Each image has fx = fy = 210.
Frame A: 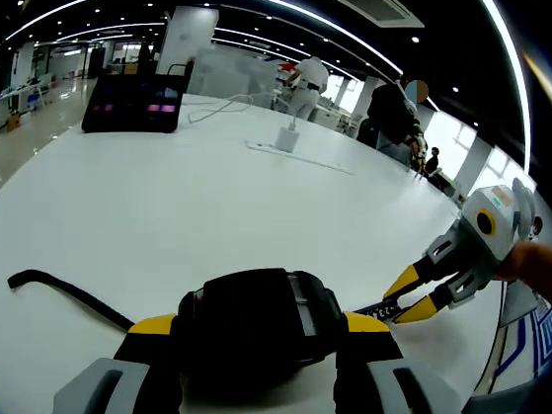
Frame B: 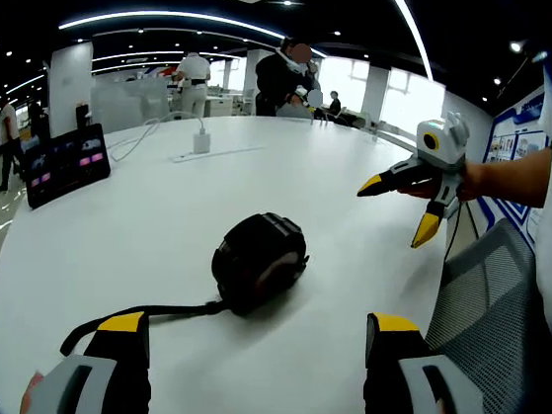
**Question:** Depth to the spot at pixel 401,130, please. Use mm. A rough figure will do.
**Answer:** About 4220 mm

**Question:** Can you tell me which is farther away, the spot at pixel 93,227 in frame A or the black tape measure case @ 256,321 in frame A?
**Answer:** The spot at pixel 93,227 in frame A

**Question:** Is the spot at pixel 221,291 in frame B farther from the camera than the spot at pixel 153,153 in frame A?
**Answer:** No

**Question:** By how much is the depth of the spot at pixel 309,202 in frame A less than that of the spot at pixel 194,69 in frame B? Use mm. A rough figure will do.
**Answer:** 1757 mm

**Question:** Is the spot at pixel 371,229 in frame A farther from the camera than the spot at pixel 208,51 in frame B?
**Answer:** No

